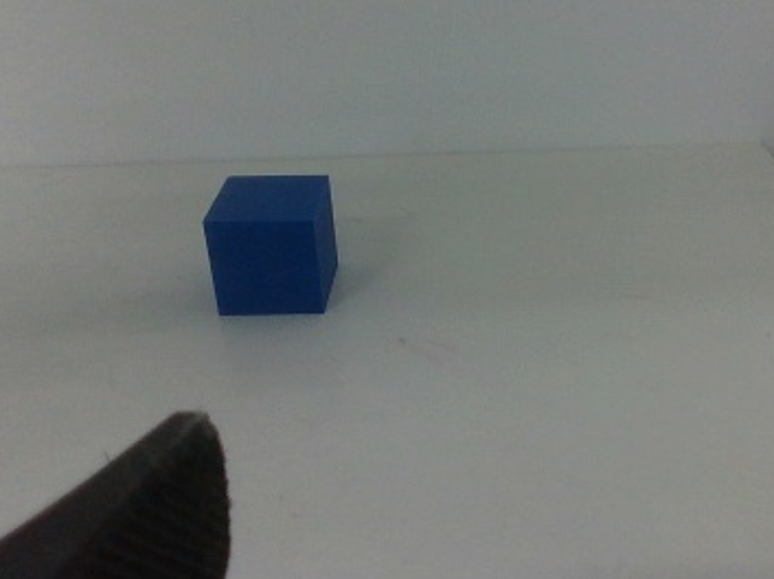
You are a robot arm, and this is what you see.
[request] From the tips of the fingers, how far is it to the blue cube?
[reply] About 35.1 cm
